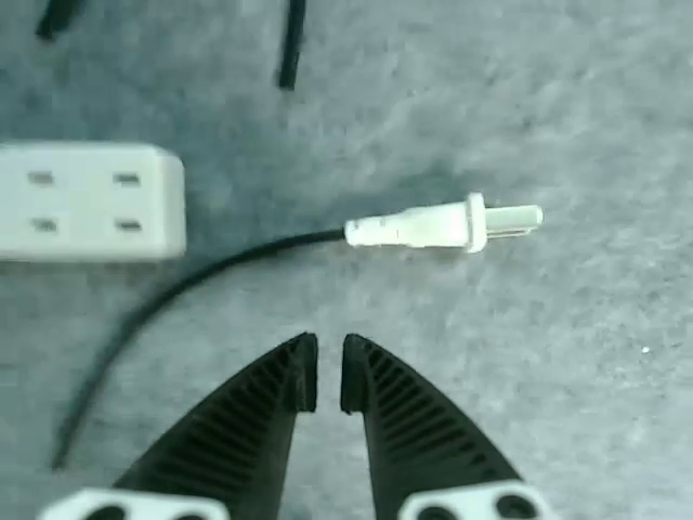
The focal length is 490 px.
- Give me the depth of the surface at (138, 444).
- about 15.9 centimeters
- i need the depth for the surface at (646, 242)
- about 14.8 centimeters
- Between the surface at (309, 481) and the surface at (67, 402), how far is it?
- about 8.1 centimeters
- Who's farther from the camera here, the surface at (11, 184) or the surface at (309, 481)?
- the surface at (309, 481)
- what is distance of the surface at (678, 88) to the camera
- about 14.0 centimeters
